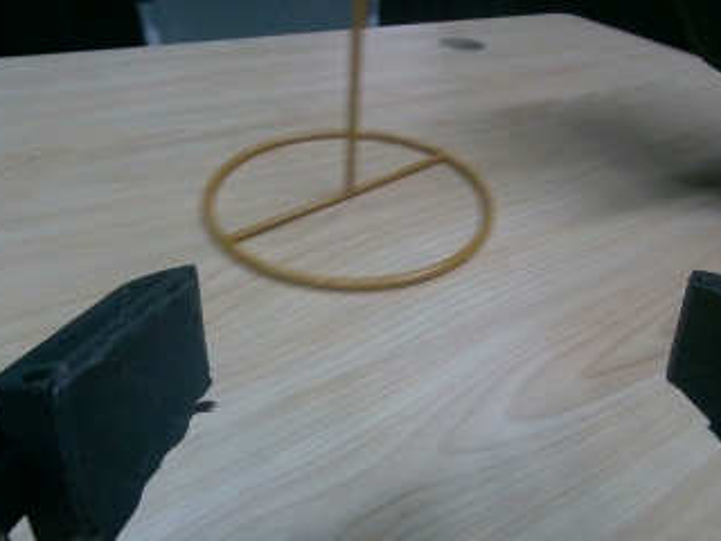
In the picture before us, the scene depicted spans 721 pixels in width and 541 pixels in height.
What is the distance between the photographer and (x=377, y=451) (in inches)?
6.22

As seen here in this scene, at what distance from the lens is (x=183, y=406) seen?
0.272ft

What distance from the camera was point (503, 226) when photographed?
260 millimetres

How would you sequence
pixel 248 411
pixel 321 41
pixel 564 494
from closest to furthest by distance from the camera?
pixel 564 494, pixel 248 411, pixel 321 41

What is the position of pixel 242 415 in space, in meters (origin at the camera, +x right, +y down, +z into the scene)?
(-0.040, 0.049, 0.167)

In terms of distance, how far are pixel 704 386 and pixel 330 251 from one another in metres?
0.175

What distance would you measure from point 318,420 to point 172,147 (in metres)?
0.225

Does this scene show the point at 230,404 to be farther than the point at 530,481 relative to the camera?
Yes

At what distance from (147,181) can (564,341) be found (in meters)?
0.236

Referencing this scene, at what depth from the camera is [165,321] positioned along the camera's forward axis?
0.078 meters

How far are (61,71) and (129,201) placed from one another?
0.233 m

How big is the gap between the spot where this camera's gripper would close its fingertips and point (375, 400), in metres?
0.074

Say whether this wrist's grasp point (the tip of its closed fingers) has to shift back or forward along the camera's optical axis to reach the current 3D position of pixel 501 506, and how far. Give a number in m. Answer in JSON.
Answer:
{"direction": "forward", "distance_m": 0.033}

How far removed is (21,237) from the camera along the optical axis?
0.240m

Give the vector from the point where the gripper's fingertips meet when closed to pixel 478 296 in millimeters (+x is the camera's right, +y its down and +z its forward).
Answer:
(36, 5, 105)

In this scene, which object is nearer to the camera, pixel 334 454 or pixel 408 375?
pixel 334 454

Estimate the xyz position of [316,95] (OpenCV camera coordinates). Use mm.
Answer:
(-35, -141, 396)

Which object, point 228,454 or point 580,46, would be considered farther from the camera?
point 580,46

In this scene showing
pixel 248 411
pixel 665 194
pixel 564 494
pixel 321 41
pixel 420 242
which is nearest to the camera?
pixel 564 494

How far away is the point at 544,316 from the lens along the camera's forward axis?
8.15 inches

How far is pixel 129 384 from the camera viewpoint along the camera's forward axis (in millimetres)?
69

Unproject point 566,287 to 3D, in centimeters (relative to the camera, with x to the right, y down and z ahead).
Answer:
(9.6, 0.8, 22.2)

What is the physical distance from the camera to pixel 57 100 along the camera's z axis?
36.9cm

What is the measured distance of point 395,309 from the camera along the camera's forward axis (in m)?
0.208

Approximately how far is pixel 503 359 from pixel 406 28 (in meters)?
0.496

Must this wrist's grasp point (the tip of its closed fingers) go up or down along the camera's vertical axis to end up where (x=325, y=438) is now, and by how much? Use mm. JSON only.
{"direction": "down", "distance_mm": 49}

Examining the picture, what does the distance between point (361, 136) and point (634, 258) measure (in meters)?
0.188
